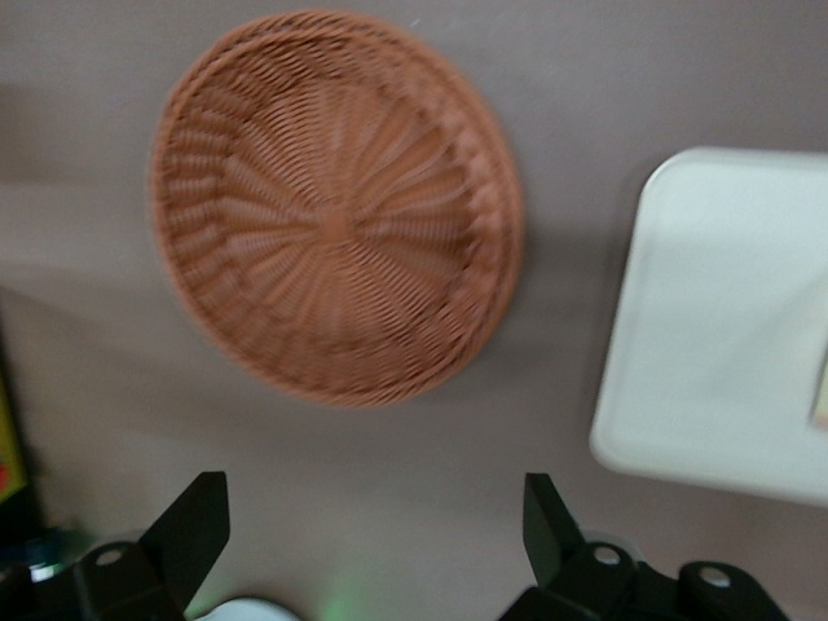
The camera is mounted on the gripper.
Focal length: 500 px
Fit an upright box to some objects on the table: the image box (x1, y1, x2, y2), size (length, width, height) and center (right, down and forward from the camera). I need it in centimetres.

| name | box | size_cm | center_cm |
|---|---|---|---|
| brown wicker basket | [151, 12, 523, 406] | [28.0, 27.8, 5.7] | [-6.1, -6.7, 39.8] |

